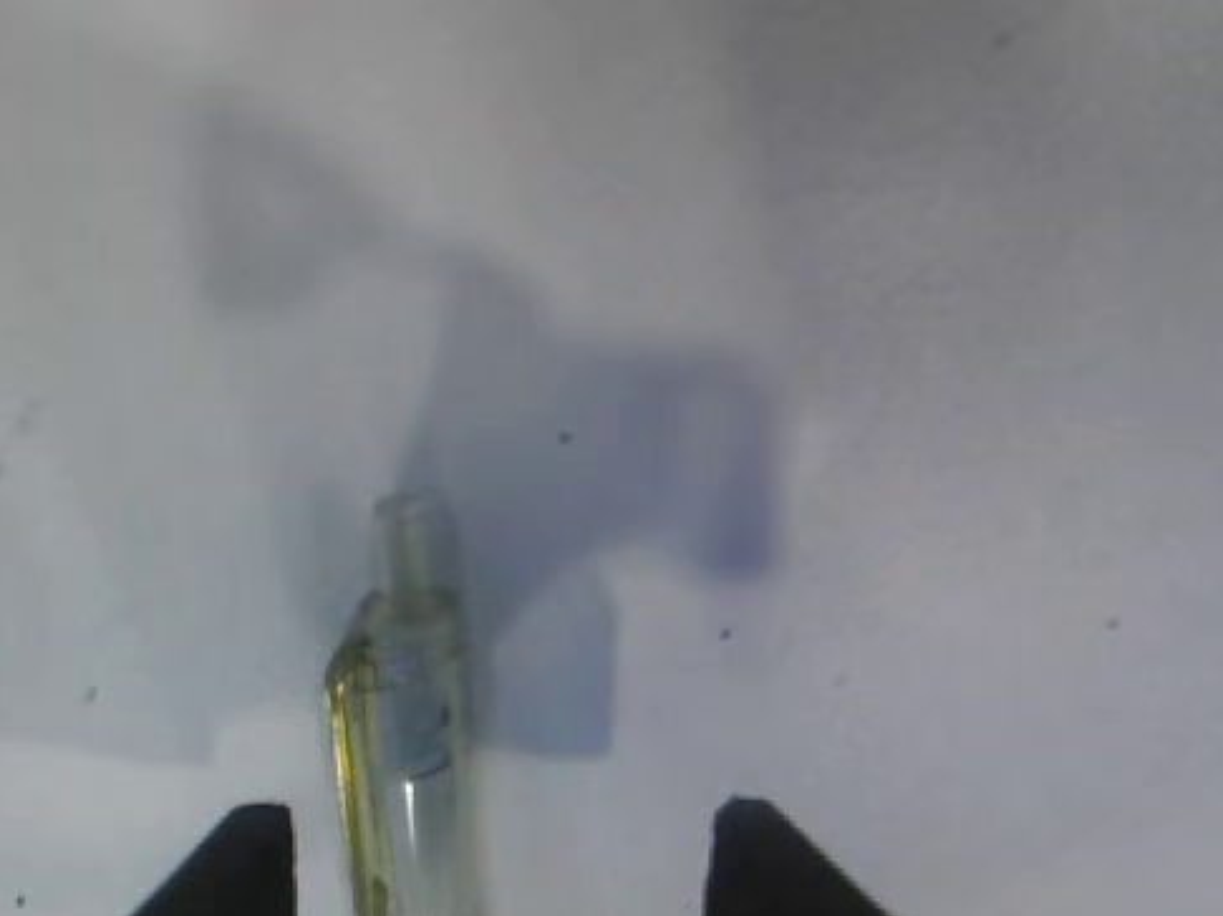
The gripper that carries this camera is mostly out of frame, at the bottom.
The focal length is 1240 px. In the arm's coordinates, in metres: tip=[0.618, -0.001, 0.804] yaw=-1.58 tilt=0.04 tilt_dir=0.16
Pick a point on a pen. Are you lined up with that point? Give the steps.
Pen: pixel (419, 861)
Spot straight below the gripper: (499, 764)
Offset right in the image: about -0.009 m
Offset up in the image: about -0.007 m
Image right, in the arm's axes = (cos(yaw), sin(yaw)) = (cos(-1.58), sin(-1.58)) = (-0.009, -1.000)
Image up, in the arm's axes = (-sin(yaw), cos(yaw)) = (1.000, -0.009)
Move = offset right * image right + offset up * image up = -0.009 * (-0.009, -1.000) + (-0.007) * (1.000, -0.009) = (-0.007, 0.009) m
Goal = tip + move = (0.618, -0.001) + (-0.007, 0.009) = (0.611, 0.008) m
Distance to move = sqrt((-0.007)^2 + 0.009^2) = 0.011 m
Lined up (within 0.02 m)? 0.011 < 0.02, so yes
